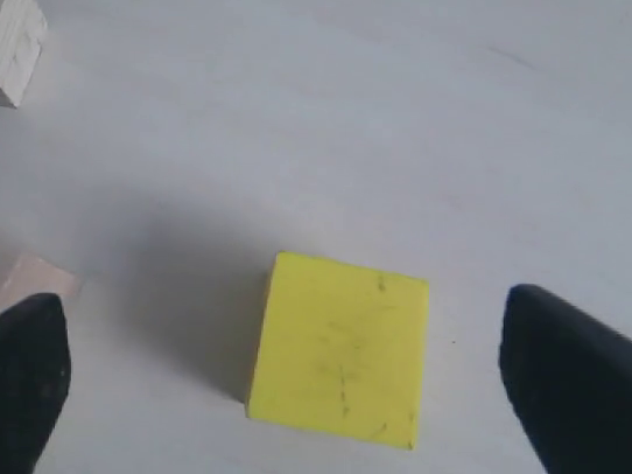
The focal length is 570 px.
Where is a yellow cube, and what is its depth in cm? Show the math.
Pixel: (338, 369)
Edges: (329, 432), (359, 268)
Apparent size = √((359 − 329)² + (432 − 268)²) = 167 px
Actual size ≈ 5.8 cm
Depth = focal length × actual size / apparent size = 570 × 5.8 / 167 = 19.8 cm
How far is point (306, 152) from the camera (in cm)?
29.5
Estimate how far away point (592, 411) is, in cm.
8.9
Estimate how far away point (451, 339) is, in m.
0.271
